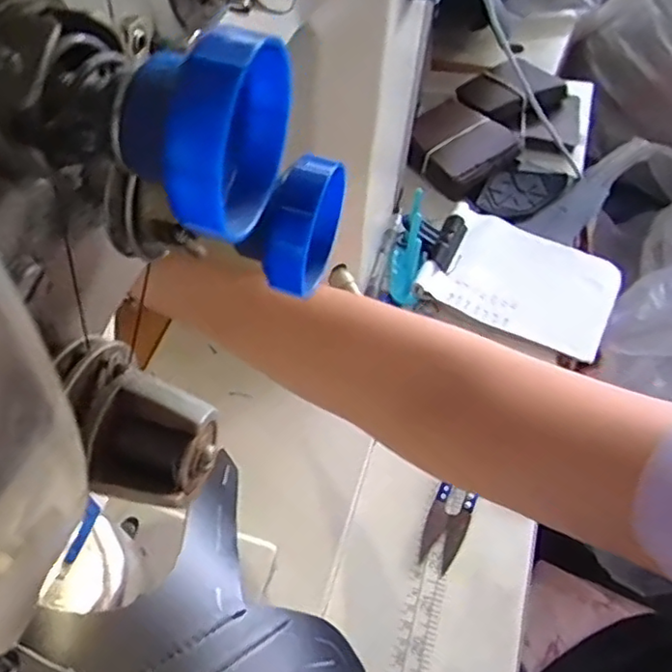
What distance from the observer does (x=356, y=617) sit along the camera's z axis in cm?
38.2

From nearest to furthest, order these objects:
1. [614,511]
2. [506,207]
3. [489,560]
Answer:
1. [614,511]
2. [489,560]
3. [506,207]

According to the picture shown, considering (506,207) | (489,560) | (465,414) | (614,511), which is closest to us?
(614,511)

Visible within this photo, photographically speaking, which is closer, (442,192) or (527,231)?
(527,231)

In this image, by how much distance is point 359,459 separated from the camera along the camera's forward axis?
0.434 metres

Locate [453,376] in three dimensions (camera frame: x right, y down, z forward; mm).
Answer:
(55, 19, 297)

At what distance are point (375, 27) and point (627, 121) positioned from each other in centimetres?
63.2

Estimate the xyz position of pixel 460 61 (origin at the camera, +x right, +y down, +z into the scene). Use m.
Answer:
(0.158, -0.349, 0.801)

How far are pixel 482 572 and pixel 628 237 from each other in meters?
0.562

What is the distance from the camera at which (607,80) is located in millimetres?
837

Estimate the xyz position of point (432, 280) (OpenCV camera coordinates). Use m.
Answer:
(0.079, -0.046, 0.516)

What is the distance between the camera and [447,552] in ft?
1.309

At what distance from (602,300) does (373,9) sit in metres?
0.333

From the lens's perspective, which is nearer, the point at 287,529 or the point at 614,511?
the point at 614,511

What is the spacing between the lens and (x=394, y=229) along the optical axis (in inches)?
21.76

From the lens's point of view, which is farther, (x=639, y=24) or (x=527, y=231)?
(x=639, y=24)

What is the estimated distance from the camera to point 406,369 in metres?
0.311

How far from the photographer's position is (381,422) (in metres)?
0.334

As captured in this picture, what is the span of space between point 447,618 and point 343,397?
167 mm

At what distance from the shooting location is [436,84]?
2.415ft

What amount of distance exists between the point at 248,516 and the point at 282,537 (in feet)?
0.084

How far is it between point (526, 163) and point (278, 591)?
1.493ft

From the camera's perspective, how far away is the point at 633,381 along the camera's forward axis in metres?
0.574
